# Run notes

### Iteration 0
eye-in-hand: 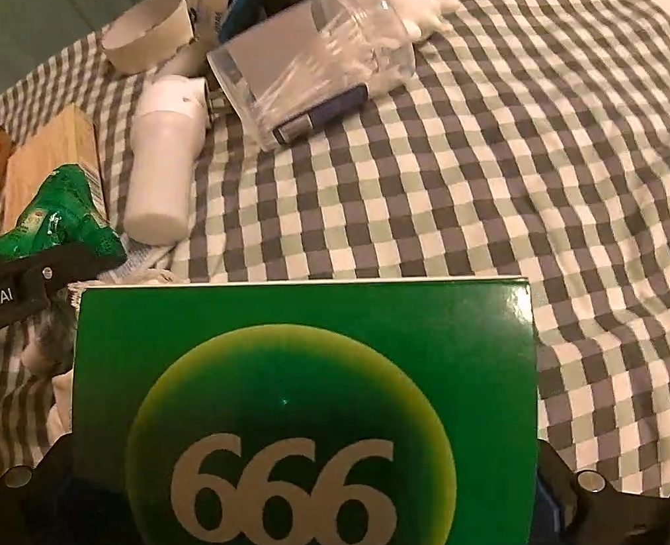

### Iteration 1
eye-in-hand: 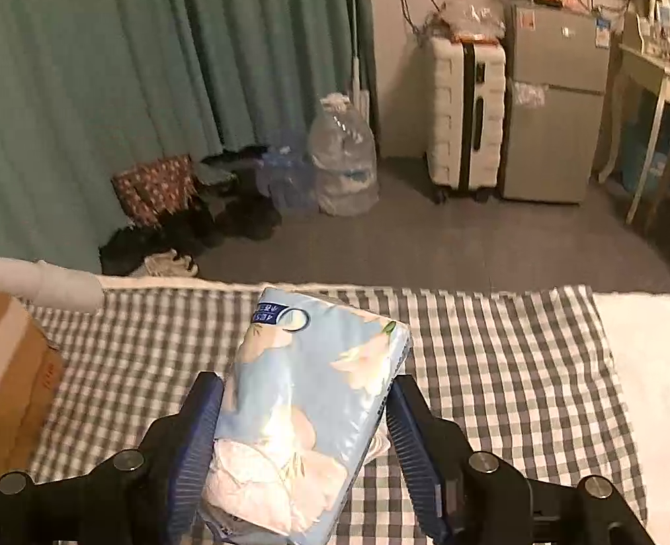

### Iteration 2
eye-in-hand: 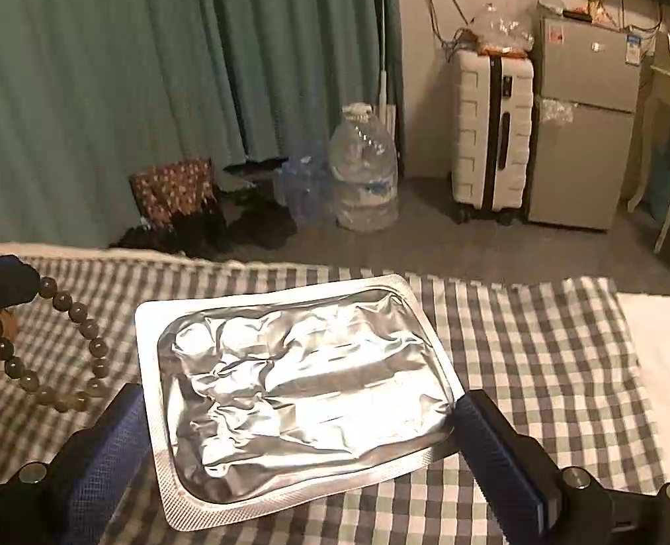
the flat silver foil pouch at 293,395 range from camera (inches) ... 4.3
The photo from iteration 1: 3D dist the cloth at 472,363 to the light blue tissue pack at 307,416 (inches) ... 10.6
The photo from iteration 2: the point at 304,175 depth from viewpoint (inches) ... 57.1
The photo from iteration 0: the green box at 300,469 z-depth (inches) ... 2.5
